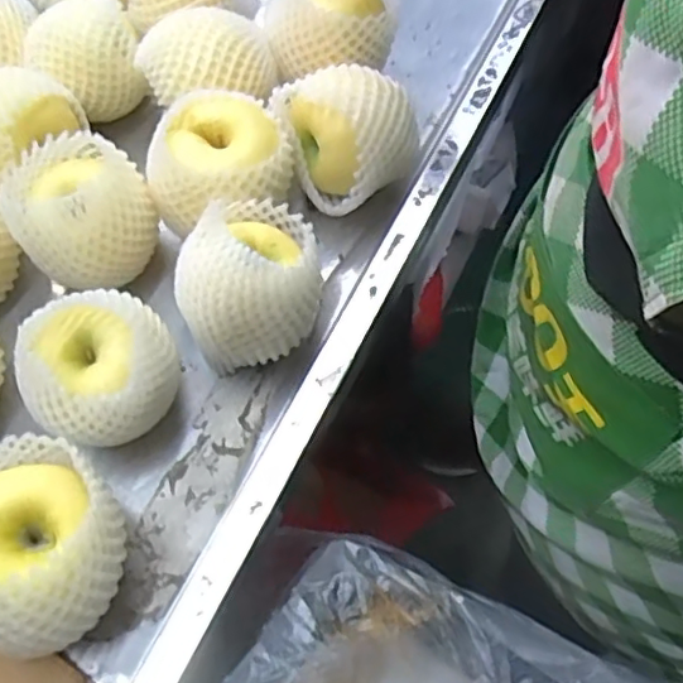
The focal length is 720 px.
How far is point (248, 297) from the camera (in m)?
0.405
